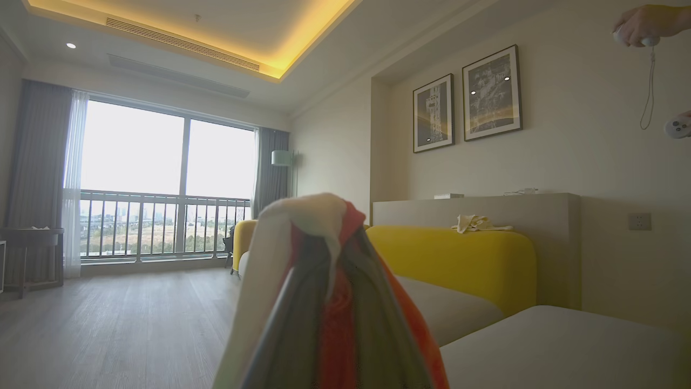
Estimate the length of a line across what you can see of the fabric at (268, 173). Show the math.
Real size: about 40.8 cm
Endpoints: (256, 173), (287, 174)
Size in the image = sqrt((287 - 256)^2 + (174 - 173)^2) = 31 px
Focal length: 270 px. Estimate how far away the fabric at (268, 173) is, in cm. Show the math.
Depth = focal length * real size / size in the image = 270 * 40.8 / 31 = 355.4 cm
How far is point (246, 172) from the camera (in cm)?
363.0
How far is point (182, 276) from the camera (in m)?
2.753
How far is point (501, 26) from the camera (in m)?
1.830
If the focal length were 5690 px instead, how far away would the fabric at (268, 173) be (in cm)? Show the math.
Depth = focal length * real size / size in the image = 5690 * 40.8 / 31 = 7488.8 cm
